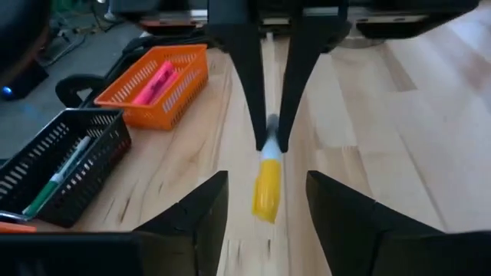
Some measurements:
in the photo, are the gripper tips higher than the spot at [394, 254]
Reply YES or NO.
YES.
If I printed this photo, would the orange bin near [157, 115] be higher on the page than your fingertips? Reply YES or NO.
YES.
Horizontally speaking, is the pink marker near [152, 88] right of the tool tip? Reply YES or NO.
NO
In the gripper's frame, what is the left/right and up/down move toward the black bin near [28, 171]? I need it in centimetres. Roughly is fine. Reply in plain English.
It's 28 centimetres to the left and 9 centimetres down.
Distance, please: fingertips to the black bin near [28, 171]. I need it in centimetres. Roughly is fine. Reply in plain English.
approx 35 centimetres
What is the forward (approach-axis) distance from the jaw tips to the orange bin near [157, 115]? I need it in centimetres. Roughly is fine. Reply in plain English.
22 centimetres along the approach axis.
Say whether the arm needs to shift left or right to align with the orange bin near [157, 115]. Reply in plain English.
From what I can see, left.
